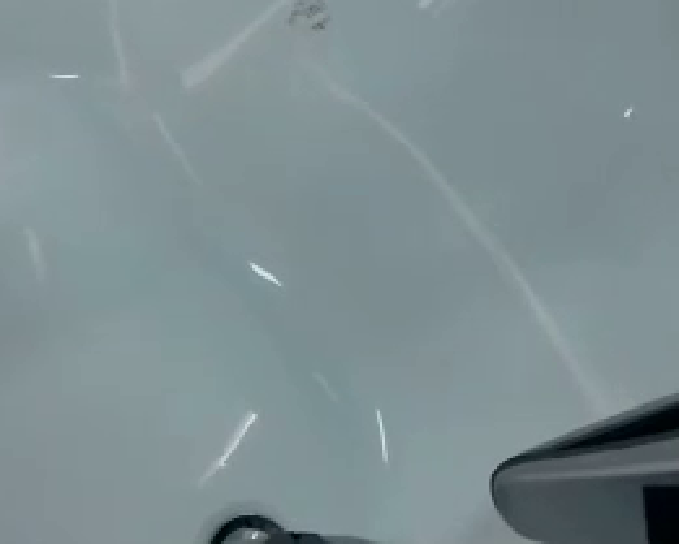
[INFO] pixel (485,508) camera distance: 26.5 centimeters.
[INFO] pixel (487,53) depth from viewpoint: 25.8 centimeters.
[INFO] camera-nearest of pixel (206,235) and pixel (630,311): Pixel (630,311).
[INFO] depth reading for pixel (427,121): 29.3 centimeters.
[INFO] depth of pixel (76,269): 29.8 centimeters.
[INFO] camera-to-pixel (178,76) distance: 38.8 centimeters.
